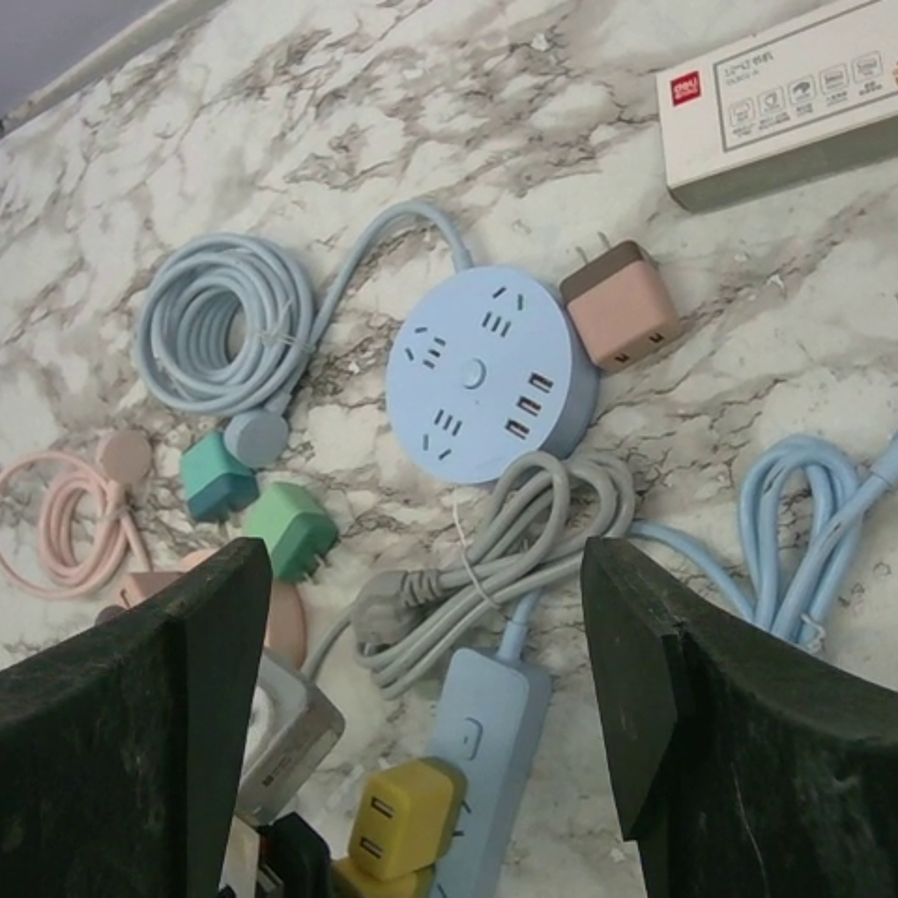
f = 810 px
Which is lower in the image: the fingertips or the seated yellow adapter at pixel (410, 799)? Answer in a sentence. The seated yellow adapter at pixel (410, 799) is lower in the image.
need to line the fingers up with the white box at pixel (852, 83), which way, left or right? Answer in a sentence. Horizontally, the white box at pixel (852, 83) is offset from the gripper to the right.
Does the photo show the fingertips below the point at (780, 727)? No.
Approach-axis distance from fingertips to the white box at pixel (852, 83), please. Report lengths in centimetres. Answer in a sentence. Along where the gripper points, the separation between its tips and the white box at pixel (852, 83) is 22.2 centimetres.
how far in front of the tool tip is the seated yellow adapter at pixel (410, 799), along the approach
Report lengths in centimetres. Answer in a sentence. The remaining forward travel before the fingers are even with the seated yellow adapter at pixel (410, 799) is 2.3 centimetres.
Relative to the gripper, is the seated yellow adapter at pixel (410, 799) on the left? yes
